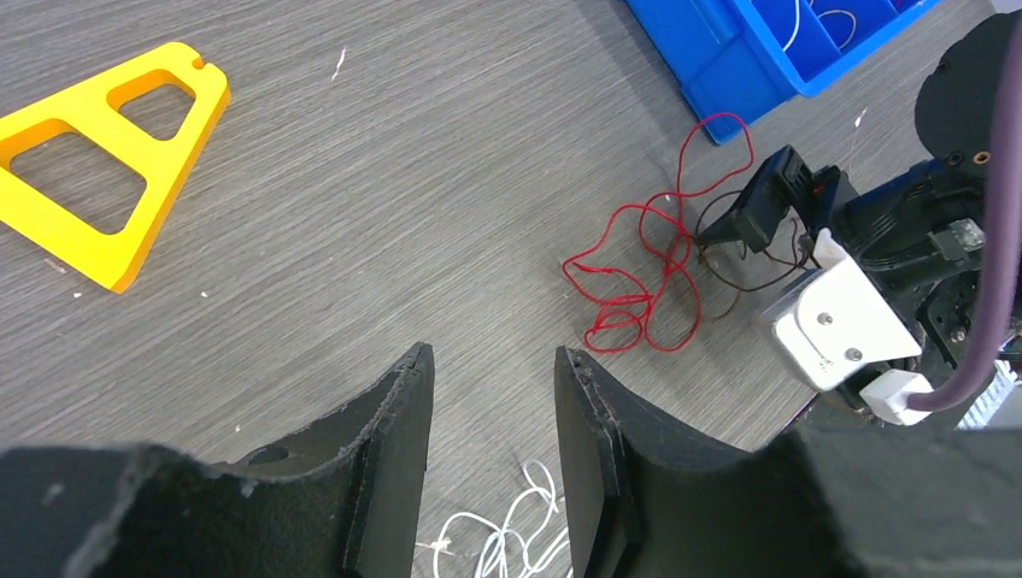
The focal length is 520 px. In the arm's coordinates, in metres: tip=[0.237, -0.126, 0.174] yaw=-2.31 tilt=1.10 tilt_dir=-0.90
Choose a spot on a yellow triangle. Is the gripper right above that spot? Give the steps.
Yellow triangle: at (80, 108)
Going straight down, the gripper lands at: (417, 376)
Offset right in the picture ≈ -0.176 m
Offset up in the picture ≈ 0.128 m
Picture right, in the arm's axes = (cos(yaw), sin(yaw)) = (cos(-2.31), sin(-2.31)) = (-0.674, -0.739)
Picture up, in the arm's axes = (-sin(yaw), cos(yaw)) = (0.739, -0.674)
Move = offset right * picture right + offset up * picture up = -0.176 * (-0.674, -0.739) + 0.128 * (0.739, -0.674) = (0.213, 0.044) m
Target = tip + move = (0.237, -0.126) + (0.213, 0.044) = (0.450, -0.082) m
Distance to move = sqrt(0.213^2 + 0.044^2) = 0.217 m
Lined up (within 0.02 m)? 0.217 >= 0.02, so no
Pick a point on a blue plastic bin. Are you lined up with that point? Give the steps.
Blue plastic bin: at (718, 39)
Going straight down, the gripper lands at: (417, 376)
Offset right in the picture ≈ 0.184 m
Offset up in the picture ≈ 0.224 m
Picture right, in the arm's axes = (cos(yaw), sin(yaw)) = (cos(-2.31), sin(-2.31)) = (-0.674, -0.739)
Picture up, in the arm's axes = (-sin(yaw), cos(yaw)) = (0.739, -0.674)
Move = offset right * picture right + offset up * picture up = 0.184 * (-0.674, -0.739) + 0.224 * (0.739, -0.674) = (0.042, -0.287) m
Target = tip + move = (0.237, -0.126) + (0.042, -0.287) = (0.279, -0.413) m
Distance to move = sqrt(0.042^2 + (-0.287)^2) = 0.290 m
Lined up (within 0.02 m)? 0.290 >= 0.02, so no
